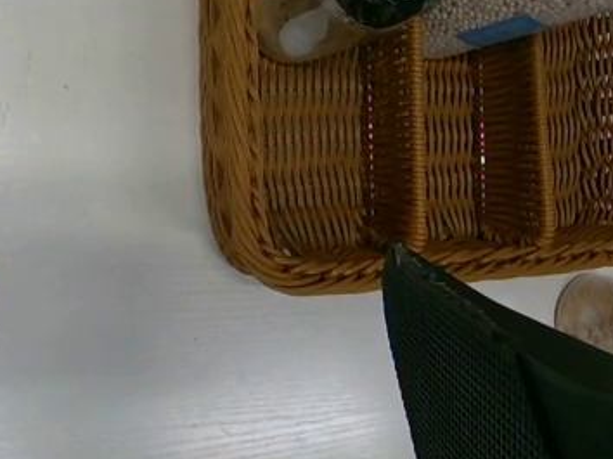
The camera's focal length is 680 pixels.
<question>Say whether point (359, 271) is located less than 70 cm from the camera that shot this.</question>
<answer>Yes.</answer>
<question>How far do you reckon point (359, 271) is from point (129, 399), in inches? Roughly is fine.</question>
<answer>Approx. 5 in.</answer>
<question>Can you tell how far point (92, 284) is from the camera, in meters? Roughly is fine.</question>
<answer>Approx. 0.34 m.</answer>
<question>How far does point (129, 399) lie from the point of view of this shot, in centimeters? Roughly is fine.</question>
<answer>Approx. 35 cm.</answer>
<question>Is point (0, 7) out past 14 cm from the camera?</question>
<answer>Yes.</answer>
